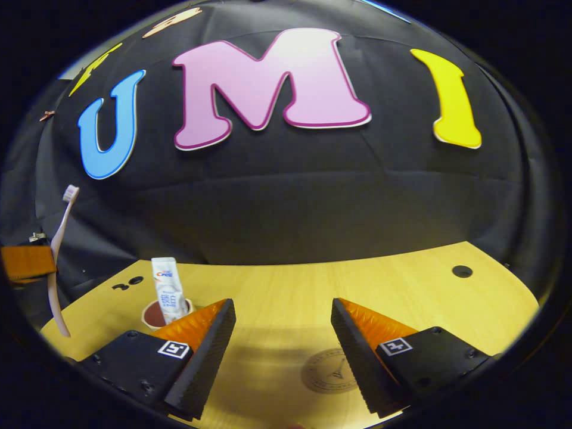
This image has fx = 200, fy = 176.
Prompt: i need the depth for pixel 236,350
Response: ~8.4 in.

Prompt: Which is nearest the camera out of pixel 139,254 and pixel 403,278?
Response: Pixel 403,278.

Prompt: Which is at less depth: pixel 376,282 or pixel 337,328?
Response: Pixel 337,328.

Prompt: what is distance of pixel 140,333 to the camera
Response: ~2.4 in.

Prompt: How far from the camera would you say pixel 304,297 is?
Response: ~13.6 in.

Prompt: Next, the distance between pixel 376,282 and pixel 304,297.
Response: ~6.2 in.

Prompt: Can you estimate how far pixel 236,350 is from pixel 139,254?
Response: ~20.2 in.

